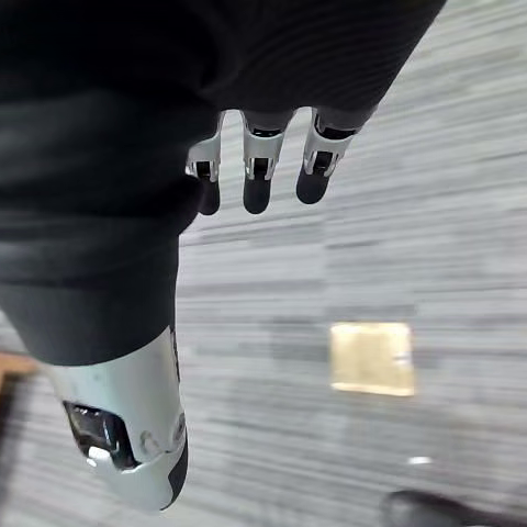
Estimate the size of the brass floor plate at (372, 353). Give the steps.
Real size ≈ 10.8 cm
Opposite edges: (372, 323), (372, 392)
Size in pixels = 392 - 323 = 69 px
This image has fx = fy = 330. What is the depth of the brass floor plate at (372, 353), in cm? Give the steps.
Depth = focal length * real size / size in pixels = 330 * 10.8 / 69 = 51.7 cm
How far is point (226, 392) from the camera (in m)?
0.598
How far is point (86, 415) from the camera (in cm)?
6.9
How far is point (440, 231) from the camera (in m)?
0.563
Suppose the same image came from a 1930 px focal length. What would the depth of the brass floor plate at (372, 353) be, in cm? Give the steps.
Depth = focal length * real size / size in pixels = 1930 * 10.8 / 69 = 302.1 cm
